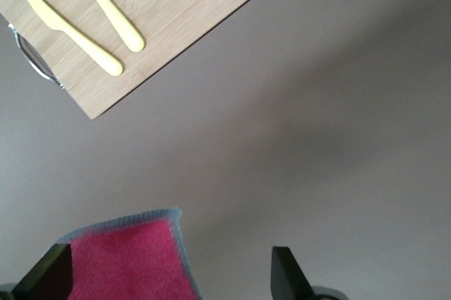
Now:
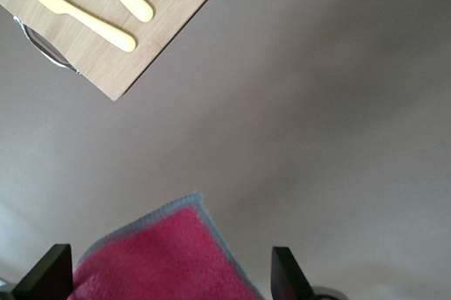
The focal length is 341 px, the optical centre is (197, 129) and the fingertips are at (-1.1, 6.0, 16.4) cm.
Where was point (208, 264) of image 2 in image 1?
[168, 274]
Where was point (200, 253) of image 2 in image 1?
[164, 263]
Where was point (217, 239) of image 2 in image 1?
[181, 254]
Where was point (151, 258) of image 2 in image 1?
[120, 258]
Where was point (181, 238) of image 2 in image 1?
[151, 245]
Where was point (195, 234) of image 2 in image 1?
[164, 245]
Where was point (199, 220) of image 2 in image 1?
[171, 233]
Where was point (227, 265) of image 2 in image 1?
[185, 279]
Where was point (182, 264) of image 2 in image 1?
[146, 270]
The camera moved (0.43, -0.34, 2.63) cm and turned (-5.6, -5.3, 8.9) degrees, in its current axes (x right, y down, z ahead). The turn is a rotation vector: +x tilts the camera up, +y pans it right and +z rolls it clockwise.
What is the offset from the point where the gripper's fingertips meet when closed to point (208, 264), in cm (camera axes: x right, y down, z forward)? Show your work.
Match in image 1: (168, 274)
Lens distortion: small
Without the rotation = (168, 274) rotated by (5.6, 5.3, -8.9) degrees = (219, 236)
Disparity in y = 236 - 264 = -28 px
Pixels from centre = 236 - 129 = 107 px
Depth = (focal length × move down - pixels from centre × move ahead) / disparity = (341 × (-0.34) - 107 × 2.63) / (-28) = (-115.94 - 281.41) / (-28) = -397.35 / (-28) = 14.2 cm
Right of the camera = (x - centre x) × depth / focal length = (208 - 197) × 14.2 / 341 = 0.5 cm
Down from the camera = (y - centre y) × depth / focal length = (264 - 129) × 14.2 / 341 = 5.6 cm
From the fingertips = (right, down, depth) - fingertips = (0.5, 5.6, 14.2) - (-1.1, 6.0, 16.4) = (1.6, -0.4, -2.2) cm
Between the fingers? yes
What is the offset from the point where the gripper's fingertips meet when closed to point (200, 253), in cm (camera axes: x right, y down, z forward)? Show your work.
Match in image 1: (164, 263)
Lens distortion: small
Without the rotation = (164, 263) rotated by (5.6, 5.3, -8.9) degrees = (214, 227)
Disparity in y = 227 - 253 = -26 px
Pixels from centre = 227 - 129 = 98 px
Depth = (focal length × move down - pixels from centre × move ahead) / disparity = (341 × (-0.34) - 98 × 2.63) / (-26) = (-115.94 - 257.74) / (-26) = -373.68 / (-26) = 14.4 cm
Right of the camera = (x - centre x) × depth / focal length = (200 - 197) × 14.4 / 341 = 0.1 cm
Down from the camera = (y - centre y) × depth / focal length = (253 - 129) × 14.4 / 341 = 5.2 cm
From the fingertips = (right, down, depth) - fingertips = (0.1, 5.2, 14.4) - (-1.1, 6.0, 16.4) = (1.2, -0.8, -2.0) cm
Between the fingers? yes
